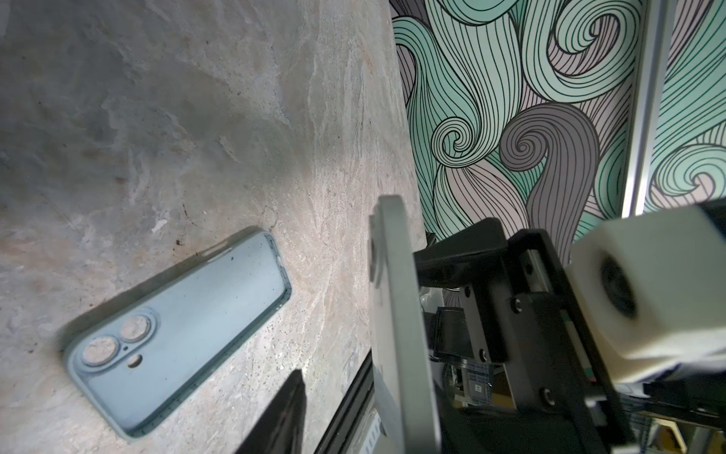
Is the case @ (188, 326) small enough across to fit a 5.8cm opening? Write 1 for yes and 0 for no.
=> 0
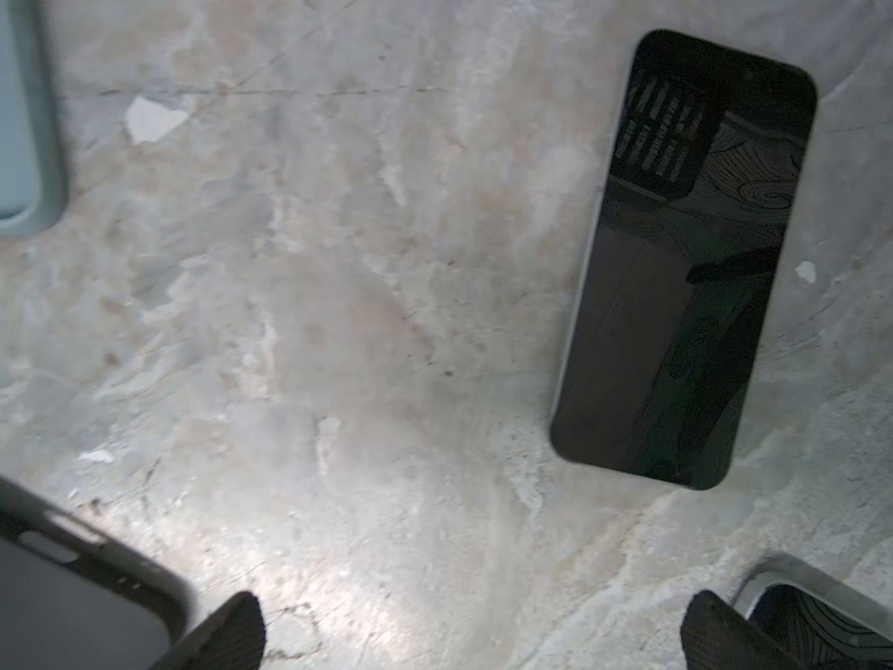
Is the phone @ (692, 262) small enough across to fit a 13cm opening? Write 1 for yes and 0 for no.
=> 1
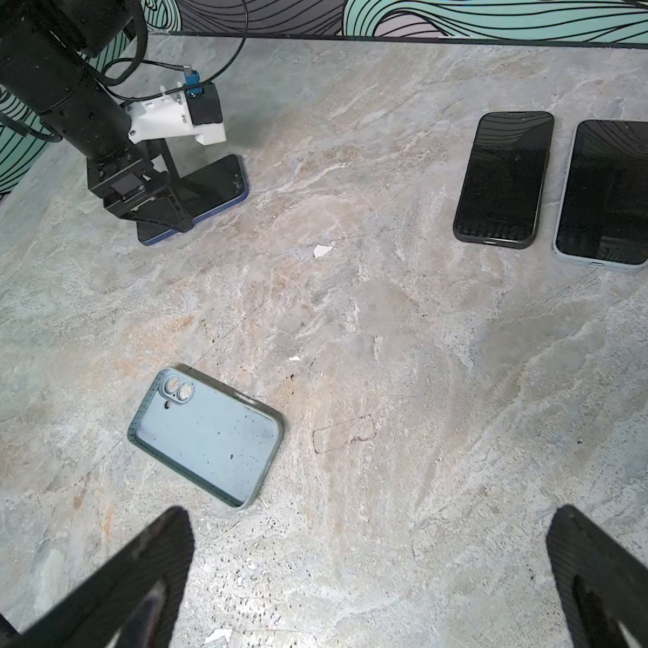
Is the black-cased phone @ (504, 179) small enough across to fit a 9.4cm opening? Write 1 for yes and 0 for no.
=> 1
